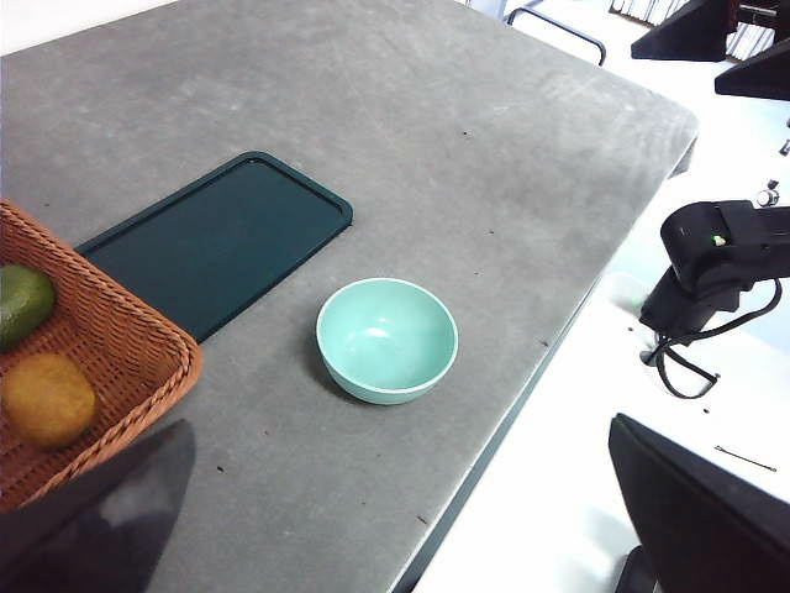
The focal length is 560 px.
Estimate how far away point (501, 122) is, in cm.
81.1
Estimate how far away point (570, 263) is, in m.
0.639
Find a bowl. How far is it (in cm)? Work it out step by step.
Location: (388, 336)
Endpoints: (317, 340), (457, 340)
Span in pixels = 457 - 317 = 140 px
Physical span ≈ 11.8 cm
Distance from the camera = focal length × physical span / span in pixels = 560 × 11.8 / 140 = 47.2 cm
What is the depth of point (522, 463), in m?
0.470
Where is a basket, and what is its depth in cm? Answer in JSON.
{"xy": [138, 361], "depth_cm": 44.8}
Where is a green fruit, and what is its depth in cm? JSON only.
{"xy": [26, 289], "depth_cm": 44.0}
